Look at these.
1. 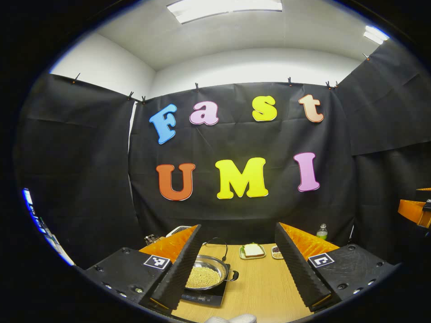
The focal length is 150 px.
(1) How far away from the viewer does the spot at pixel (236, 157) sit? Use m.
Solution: Estimated at 0.974 metres.
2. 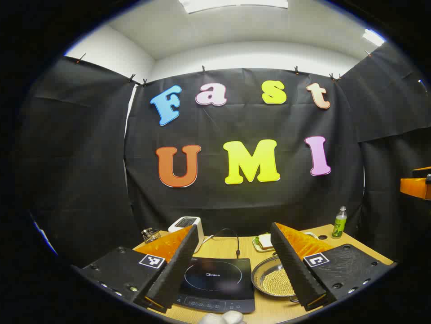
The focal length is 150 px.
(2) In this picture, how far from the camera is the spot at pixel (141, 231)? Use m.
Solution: Depth: 0.855 metres.
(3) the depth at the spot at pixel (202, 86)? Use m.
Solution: The depth is 0.965 metres.
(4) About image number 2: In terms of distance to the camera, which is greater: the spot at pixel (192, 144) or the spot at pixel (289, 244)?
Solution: The spot at pixel (192, 144) is more distant.
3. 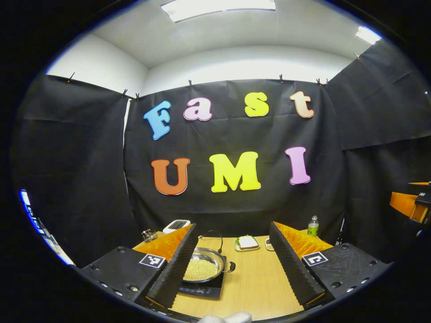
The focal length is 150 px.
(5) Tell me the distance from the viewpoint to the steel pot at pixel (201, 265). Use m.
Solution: The steel pot at pixel (201, 265) sits about 0.485 metres away.
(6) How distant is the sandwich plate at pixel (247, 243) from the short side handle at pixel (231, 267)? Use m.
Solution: 0.222 metres
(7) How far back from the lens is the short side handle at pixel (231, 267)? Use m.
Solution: About 0.490 metres.
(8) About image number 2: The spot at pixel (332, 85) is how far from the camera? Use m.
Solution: Looks like 0.766 metres.
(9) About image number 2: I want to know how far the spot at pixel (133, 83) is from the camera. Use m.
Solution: Estimated at 0.898 metres.
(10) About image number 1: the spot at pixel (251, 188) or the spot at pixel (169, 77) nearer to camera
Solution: The spot at pixel (251, 188) is in front.
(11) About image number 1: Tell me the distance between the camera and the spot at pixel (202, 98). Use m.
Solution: Estimated at 1.100 metres.
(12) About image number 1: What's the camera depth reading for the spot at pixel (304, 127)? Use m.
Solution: That's 0.866 metres.
